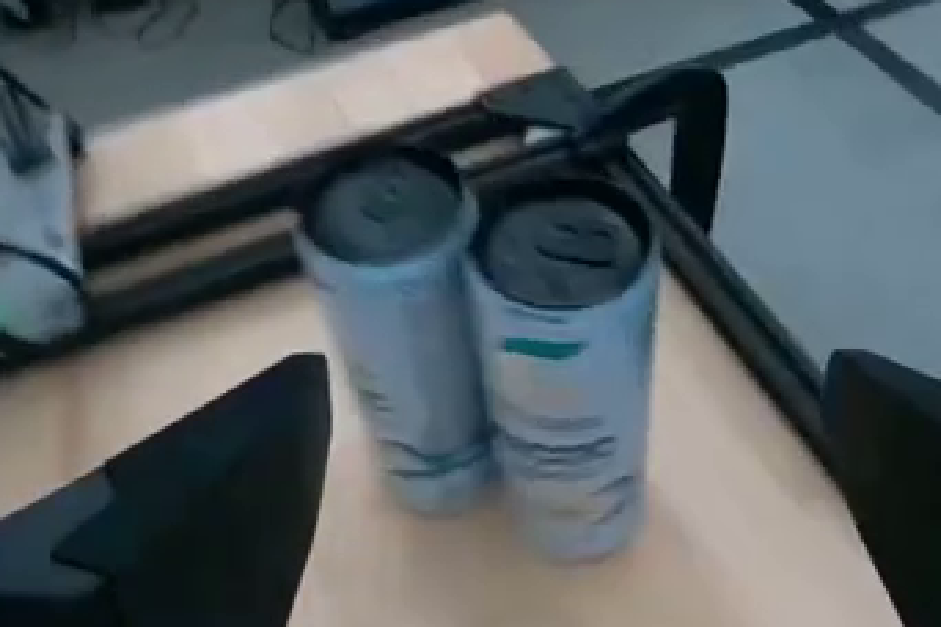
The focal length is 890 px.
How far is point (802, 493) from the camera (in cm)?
36.1
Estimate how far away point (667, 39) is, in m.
2.115
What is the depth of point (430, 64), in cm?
60.1
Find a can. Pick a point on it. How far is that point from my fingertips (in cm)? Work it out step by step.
Where the fingertips would meet: pixel (579, 387), depth ≈ 10.9 cm
Can: pixel (565, 251), depth ≈ 25.7 cm
Ahead = object depth − fingertip depth = 25.7 − 10.9 = 14.8 cm
Right of the fingertips ≈ 1.0 cm
Down from the fingertips ≈ -1.4 cm
Straight-line distance = √(ahead² + right² + down²) = √(14.8² + 1.0² + (-1.4)²) = 14.9 cm
